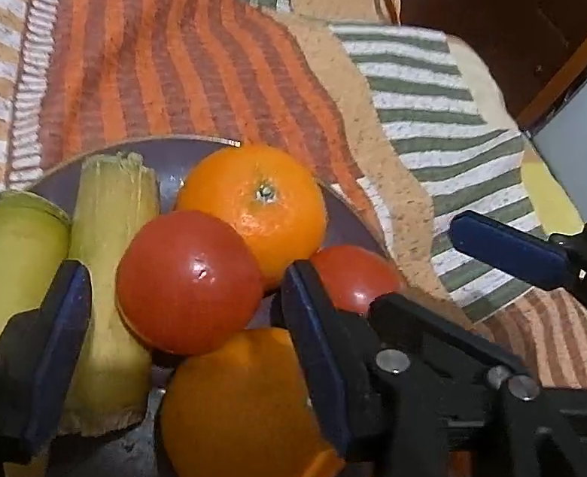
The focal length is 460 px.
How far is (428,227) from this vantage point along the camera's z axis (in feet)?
0.854

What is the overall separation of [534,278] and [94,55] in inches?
9.51

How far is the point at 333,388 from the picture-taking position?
82 millimetres

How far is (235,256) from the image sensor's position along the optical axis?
143 millimetres

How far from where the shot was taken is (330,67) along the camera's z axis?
0.293 m

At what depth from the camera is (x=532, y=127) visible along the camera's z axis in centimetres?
124.9

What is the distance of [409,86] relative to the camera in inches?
12.51

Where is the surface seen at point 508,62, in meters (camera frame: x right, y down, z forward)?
(0.965, -0.690, 1.747)

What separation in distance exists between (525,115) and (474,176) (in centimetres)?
114.4

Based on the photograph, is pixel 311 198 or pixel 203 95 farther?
pixel 203 95

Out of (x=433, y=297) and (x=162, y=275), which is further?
(x=433, y=297)

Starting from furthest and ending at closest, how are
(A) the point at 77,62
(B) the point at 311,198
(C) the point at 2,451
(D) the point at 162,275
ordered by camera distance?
(A) the point at 77,62, (B) the point at 311,198, (D) the point at 162,275, (C) the point at 2,451

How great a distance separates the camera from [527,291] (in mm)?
279

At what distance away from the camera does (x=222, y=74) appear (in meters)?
0.257

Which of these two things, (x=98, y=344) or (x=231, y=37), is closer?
(x=98, y=344)

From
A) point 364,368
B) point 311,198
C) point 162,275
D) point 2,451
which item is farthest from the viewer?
point 311,198

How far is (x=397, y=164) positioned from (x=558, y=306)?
0.153 metres

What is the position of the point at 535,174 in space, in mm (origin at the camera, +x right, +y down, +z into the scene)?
(219, -45, 372)

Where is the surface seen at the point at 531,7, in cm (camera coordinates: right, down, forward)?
(107.1, -88.7, 160.5)

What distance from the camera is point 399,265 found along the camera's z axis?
0.821 feet

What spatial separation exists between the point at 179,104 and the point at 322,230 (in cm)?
10.9

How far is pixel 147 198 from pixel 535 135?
136.2cm
